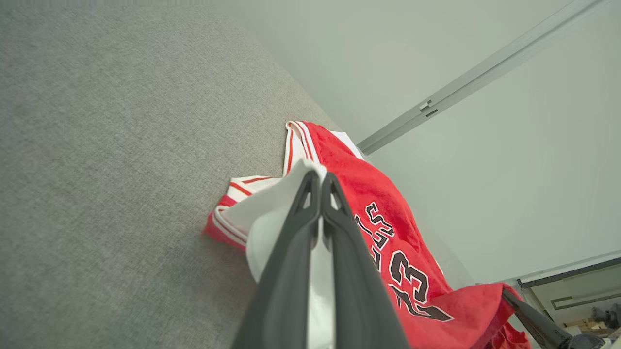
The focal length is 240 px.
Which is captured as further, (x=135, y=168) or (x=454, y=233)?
(x=454, y=233)

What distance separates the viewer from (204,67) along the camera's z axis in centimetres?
23.6

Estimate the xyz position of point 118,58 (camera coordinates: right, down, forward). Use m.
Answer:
(-0.146, -0.083, 0.175)

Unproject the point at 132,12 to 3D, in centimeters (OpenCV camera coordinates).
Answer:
(-16.2, -14.1, 20.8)

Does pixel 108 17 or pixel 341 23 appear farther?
pixel 341 23

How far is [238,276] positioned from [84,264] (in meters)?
0.09

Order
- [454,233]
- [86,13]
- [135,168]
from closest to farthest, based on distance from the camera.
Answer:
1. [135,168]
2. [86,13]
3. [454,233]

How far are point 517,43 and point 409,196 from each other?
0.54 metres

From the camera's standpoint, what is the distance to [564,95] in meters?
0.58

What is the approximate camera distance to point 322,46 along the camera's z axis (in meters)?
0.62

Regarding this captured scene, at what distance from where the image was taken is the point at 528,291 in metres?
3.24

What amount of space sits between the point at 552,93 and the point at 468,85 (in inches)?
8.43

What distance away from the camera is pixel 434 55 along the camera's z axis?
0.58m

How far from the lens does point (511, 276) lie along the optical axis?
1019 mm

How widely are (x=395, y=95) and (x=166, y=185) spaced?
0.64 metres

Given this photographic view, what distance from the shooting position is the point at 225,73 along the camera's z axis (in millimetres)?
255

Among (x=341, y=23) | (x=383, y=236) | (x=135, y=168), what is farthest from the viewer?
(x=341, y=23)

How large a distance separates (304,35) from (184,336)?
659mm

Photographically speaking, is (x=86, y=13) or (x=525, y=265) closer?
(x=86, y=13)

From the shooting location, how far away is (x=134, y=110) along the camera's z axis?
16.5 centimetres

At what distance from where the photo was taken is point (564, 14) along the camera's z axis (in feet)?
1.60

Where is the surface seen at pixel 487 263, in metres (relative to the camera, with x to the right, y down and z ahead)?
(0.772, 0.421, 1.003)

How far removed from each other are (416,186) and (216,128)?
79.0 centimetres
